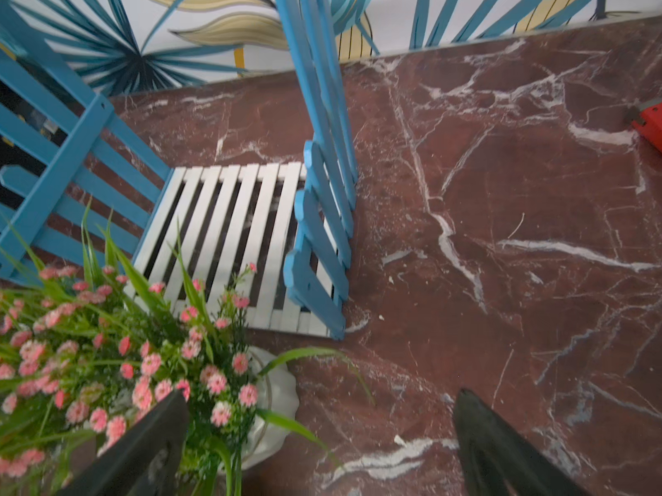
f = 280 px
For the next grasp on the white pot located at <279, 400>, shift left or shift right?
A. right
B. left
B
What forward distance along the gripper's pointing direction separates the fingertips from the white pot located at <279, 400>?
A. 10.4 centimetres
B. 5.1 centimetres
A
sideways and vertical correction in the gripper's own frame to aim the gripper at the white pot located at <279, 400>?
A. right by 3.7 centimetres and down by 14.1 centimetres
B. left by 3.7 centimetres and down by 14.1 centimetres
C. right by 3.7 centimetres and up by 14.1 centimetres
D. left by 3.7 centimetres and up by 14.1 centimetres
B
